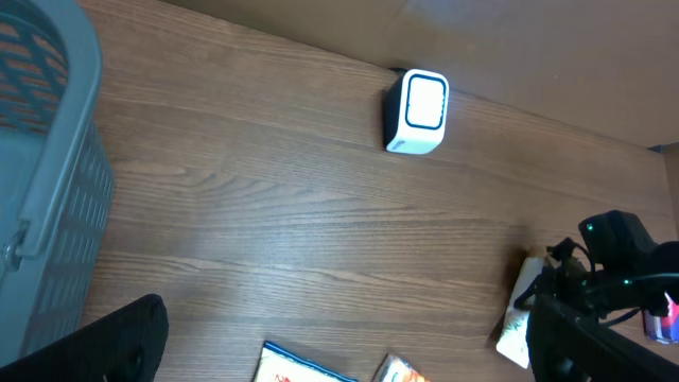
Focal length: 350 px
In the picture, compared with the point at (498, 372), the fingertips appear higher.
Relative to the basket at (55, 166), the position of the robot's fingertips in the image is lower.
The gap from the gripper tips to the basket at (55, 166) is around 8 in.
